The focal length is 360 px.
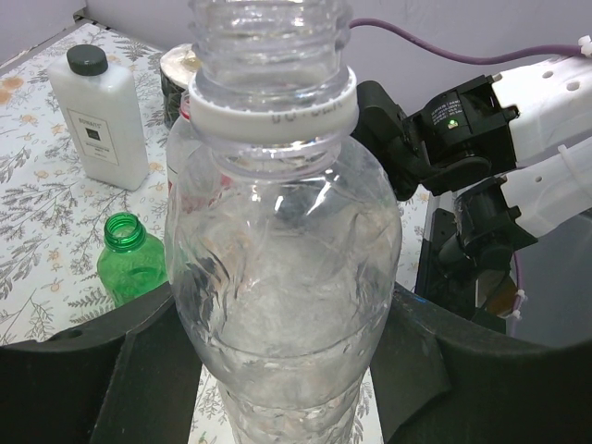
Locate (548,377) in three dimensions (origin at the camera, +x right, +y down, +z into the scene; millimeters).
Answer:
(32, 19, 44)

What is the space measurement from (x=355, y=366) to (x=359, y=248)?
3.2 cm

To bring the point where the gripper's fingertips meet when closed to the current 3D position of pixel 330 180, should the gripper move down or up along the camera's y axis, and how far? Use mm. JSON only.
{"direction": "up", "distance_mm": 26}

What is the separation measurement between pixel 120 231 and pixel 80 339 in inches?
9.32

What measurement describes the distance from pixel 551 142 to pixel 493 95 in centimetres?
6.2

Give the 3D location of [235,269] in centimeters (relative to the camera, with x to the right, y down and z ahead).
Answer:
(-1.0, 0.8, 6.9)

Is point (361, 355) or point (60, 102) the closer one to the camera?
point (361, 355)

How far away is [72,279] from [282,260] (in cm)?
42.0

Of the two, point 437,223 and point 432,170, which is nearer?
point 432,170

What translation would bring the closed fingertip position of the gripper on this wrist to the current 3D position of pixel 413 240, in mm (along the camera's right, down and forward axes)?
(186, 4, 386)

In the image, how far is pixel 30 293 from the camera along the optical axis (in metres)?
0.388

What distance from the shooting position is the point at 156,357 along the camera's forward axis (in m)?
0.087

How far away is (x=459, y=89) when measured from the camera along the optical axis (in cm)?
31.6

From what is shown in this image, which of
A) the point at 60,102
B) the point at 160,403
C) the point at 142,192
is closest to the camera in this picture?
the point at 160,403

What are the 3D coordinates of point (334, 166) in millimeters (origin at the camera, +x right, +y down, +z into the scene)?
(9, -11, 70)

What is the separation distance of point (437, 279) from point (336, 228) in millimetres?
471

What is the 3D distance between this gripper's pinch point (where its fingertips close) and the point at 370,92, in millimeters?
204

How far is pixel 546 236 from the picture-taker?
59.3 centimetres

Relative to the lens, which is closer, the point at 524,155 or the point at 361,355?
the point at 361,355

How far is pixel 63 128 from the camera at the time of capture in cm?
52.8

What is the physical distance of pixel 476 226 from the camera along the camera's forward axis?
1.339 feet

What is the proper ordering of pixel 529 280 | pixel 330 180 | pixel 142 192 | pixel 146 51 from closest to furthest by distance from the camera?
pixel 330 180 < pixel 142 192 < pixel 529 280 < pixel 146 51

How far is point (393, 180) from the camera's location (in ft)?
1.115

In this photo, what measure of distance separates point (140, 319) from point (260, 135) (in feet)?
0.180

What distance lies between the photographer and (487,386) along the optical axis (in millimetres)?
52

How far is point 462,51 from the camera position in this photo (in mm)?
568

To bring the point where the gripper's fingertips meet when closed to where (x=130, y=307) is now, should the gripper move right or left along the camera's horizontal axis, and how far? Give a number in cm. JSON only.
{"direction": "left", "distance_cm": 4.0}
